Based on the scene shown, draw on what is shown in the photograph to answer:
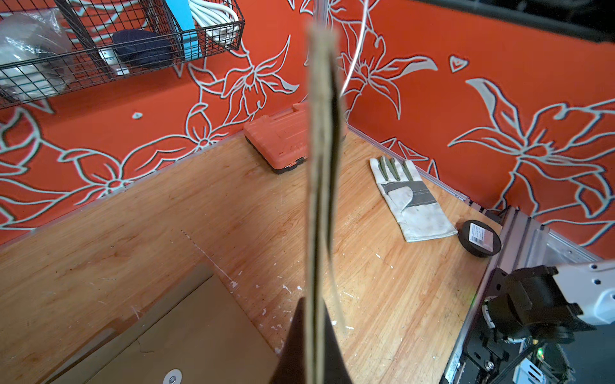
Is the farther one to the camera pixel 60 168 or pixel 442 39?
pixel 442 39

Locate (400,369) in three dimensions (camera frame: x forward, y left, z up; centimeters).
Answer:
(34.8, -14.4, -27.8)

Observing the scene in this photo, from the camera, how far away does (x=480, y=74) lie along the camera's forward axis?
0.50 metres

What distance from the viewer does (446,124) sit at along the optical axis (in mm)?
603

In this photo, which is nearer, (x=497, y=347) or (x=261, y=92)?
(x=497, y=347)

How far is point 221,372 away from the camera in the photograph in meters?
0.33

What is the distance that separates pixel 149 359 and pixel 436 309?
49.4cm

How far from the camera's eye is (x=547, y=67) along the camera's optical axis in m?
0.42

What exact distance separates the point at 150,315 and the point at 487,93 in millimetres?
815

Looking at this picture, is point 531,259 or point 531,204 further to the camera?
point 531,204

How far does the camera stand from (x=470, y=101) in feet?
1.76

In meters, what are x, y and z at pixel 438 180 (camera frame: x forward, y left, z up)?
(0.694, -0.411, 0.016)

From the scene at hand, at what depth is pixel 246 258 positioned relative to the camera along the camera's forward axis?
44.3 centimetres

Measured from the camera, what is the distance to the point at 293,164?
22.89 inches

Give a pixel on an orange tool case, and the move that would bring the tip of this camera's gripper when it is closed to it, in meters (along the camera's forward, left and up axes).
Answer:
(279, 142), offset (0.493, 0.085, 0.161)

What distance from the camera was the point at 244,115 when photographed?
0.70 meters

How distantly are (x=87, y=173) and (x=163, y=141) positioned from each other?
16.3 cm

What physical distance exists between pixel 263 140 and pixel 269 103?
0.739ft
